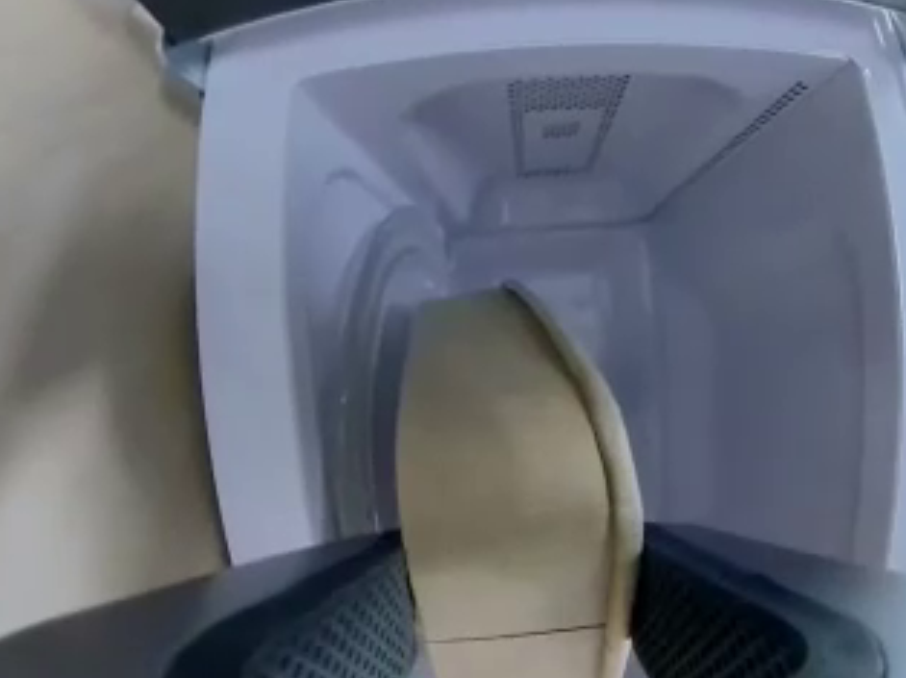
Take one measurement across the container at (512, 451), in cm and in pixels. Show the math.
Actual size ~ 5.0 cm
Edges: (399, 497), (639, 497)
Apparent size = 639 - 399 = 240 px
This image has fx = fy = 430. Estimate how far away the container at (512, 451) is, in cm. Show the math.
Distance = focal length * actual size / apparent size = 430 * 5.0 / 240 = 9.0 cm
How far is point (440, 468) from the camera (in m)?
0.09
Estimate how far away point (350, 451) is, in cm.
13.3
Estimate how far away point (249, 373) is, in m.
0.11
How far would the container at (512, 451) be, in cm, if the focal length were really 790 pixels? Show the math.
Distance = focal length * actual size / apparent size = 790 * 5.0 / 240 = 16.5 cm
